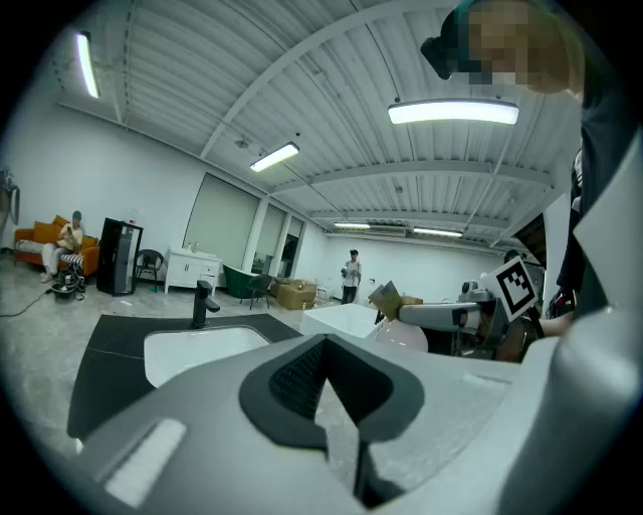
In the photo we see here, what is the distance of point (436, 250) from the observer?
3.779 m

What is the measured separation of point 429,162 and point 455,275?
3.401 meters

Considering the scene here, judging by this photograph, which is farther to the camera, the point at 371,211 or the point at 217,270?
the point at 371,211

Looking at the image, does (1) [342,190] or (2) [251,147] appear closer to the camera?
(2) [251,147]

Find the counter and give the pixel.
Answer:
(110, 354)

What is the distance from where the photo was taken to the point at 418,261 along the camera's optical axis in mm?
4009

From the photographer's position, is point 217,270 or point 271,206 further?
point 271,206

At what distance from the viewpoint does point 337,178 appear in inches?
94.16

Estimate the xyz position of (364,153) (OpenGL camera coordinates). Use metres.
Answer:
(0.592, 1.495, -1.856)

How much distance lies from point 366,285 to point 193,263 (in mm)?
4481

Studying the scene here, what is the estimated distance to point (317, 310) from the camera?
178.2 centimetres

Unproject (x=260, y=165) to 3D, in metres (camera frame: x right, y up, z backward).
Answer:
(-1.010, 1.531, -2.156)

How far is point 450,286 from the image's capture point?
3439mm

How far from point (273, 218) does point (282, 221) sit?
331mm

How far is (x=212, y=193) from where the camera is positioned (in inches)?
106.21

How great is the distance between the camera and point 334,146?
186.2 centimetres

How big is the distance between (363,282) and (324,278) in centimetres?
140.5

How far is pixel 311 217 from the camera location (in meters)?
4.504
